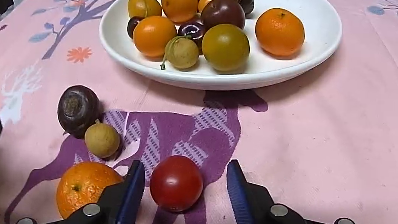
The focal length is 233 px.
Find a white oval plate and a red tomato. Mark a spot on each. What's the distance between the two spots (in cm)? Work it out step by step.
White oval plate: pixel (316, 61), depth ≈ 14.4 cm
Red tomato: pixel (176, 183), depth ≈ 11.4 cm
Difference across the image ≈ 12.1 cm
Depth difference = 14.4 - 11.4 = 3.0 cm
Straight-line distance = √(difference across the image² + depth difference²) = √(12.1² + 3.0²) = 12.5 cm
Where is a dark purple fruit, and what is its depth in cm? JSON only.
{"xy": [78, 110], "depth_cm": 16.2}
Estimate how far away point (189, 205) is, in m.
0.118
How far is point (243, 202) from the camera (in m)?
0.086
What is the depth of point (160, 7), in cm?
23.9
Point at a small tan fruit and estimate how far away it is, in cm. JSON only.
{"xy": [102, 140], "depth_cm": 14.4}
